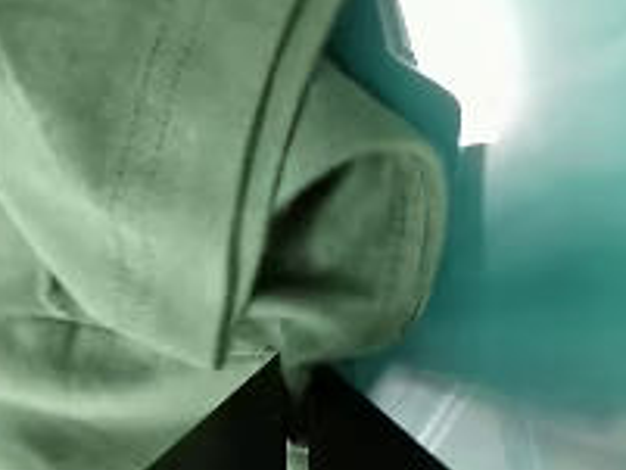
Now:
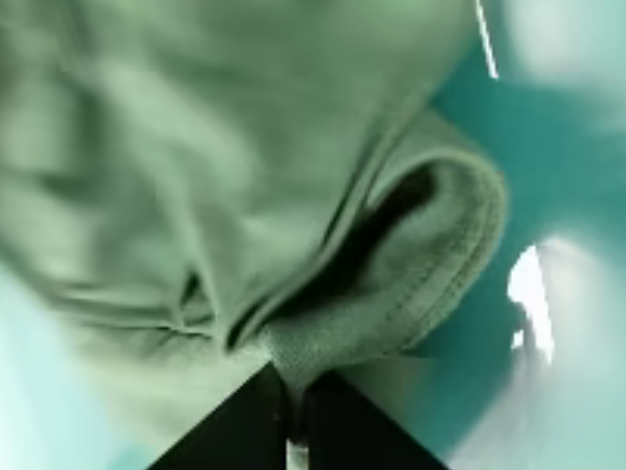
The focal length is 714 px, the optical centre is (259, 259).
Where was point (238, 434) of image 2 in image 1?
on the gripper
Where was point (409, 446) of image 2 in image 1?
on the gripper
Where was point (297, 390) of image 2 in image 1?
on the gripper
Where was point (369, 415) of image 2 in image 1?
on the gripper
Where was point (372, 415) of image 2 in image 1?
on the gripper
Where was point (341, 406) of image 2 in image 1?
on the gripper
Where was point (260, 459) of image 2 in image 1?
on the gripper
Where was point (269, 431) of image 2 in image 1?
on the gripper
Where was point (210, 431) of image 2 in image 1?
on the gripper
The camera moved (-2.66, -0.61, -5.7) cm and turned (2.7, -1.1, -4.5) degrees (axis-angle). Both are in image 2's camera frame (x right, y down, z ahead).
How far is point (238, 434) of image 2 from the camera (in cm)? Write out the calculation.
Same point in image 1: it moves with the camera, so can't triangulate
Depth ≈ 12.2 cm
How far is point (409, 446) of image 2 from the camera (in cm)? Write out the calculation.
Same point in image 1: it moves with the camera, so can't triangulate
Depth ≈ 11.7 cm
